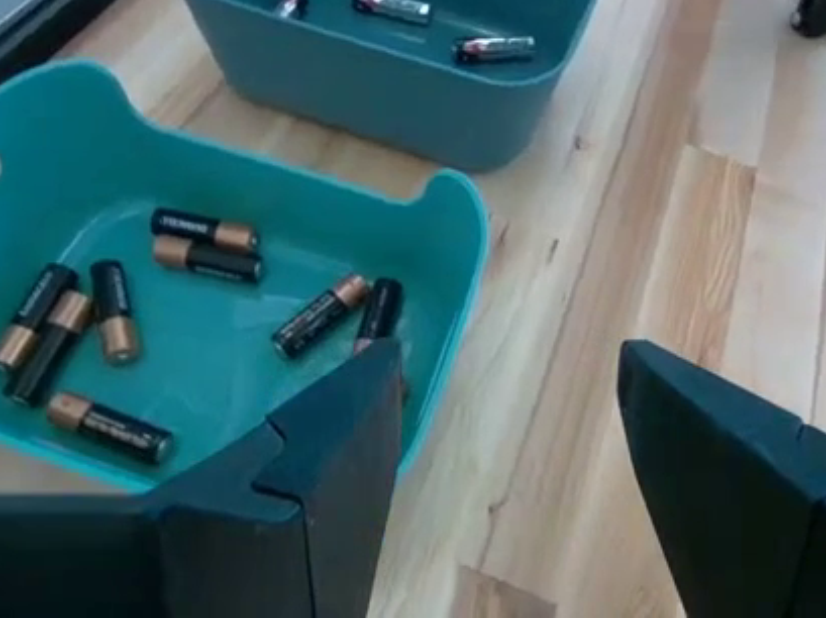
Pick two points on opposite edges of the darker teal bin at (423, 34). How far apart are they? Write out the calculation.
Real span ≈ 21.0 cm
Endpoints: (186, 2), (570, 55)
Span in pixels = √((570 - 186)² + (55 - 2)²) = 388 px
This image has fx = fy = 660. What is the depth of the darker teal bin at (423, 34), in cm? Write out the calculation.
Distance = focal length · real span / span in pixels = 660 · 21.0 / 388 = 35.7 cm
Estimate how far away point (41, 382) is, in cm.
26.6
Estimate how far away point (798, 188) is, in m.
0.376
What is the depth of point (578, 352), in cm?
30.7
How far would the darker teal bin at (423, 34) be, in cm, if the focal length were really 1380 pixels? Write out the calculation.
Distance = focal length · real span / span in pixels = 1380 · 21.0 / 388 = 74.7 cm
